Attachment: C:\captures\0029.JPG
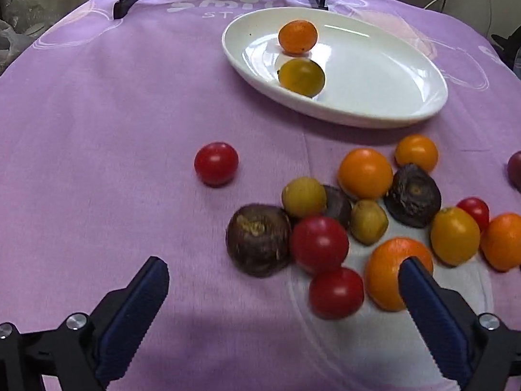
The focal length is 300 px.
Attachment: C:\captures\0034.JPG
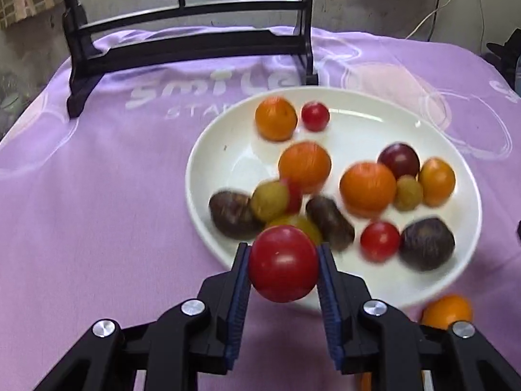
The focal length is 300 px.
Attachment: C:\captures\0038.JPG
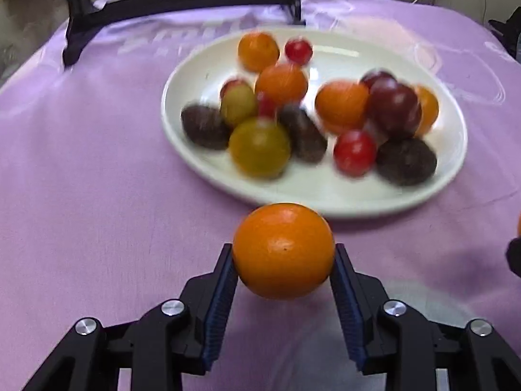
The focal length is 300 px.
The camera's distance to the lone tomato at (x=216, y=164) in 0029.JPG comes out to 19.2 cm.
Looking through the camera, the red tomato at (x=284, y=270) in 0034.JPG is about 10.2 cm away.
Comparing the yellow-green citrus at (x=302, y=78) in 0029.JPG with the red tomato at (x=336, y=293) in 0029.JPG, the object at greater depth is the yellow-green citrus.
